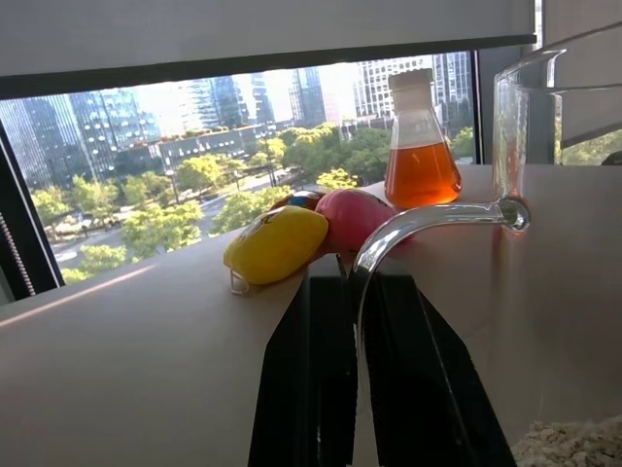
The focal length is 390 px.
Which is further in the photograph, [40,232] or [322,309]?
[40,232]

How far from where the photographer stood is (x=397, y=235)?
0.090 meters

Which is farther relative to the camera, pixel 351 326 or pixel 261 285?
pixel 261 285

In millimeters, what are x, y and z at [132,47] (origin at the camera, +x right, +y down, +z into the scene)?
(-242, -243, 491)

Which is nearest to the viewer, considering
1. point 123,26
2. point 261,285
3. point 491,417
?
point 491,417

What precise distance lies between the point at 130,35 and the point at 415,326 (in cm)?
56.3

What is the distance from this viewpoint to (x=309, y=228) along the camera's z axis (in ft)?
1.161

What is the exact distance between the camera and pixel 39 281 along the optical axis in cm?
56.3

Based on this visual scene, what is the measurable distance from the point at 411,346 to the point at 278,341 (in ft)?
0.077

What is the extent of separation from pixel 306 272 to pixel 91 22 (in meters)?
0.543

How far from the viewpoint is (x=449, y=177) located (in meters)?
0.445

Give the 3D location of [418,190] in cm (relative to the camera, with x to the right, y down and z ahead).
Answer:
(11.7, -5.1, 44.6)

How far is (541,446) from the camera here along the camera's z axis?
0.388 feet

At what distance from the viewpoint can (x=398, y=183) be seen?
460 mm

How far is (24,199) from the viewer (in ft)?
1.758

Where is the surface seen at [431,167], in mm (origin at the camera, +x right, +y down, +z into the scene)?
(130, -76, 442)

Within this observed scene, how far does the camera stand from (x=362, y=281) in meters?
0.084

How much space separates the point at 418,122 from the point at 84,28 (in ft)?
1.393

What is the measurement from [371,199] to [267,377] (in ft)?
1.063

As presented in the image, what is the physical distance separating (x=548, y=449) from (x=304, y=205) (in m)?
0.314

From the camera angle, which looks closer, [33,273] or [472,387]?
[472,387]

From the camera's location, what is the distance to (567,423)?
12.6 centimetres

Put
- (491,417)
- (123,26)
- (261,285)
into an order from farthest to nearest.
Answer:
(123,26), (261,285), (491,417)
